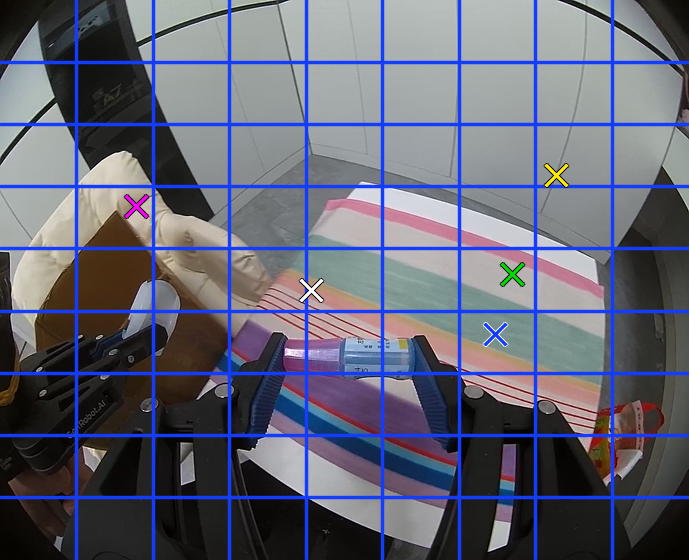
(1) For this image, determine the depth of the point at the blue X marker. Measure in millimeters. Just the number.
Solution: 321
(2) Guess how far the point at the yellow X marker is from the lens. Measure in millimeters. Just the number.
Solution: 760
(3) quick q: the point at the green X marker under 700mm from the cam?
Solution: Yes.
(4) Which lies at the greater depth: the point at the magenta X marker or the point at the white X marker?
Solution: point at the magenta X marker
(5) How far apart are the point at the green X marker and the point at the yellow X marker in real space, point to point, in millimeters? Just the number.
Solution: 791
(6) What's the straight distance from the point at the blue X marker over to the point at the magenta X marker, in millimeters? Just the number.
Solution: 772
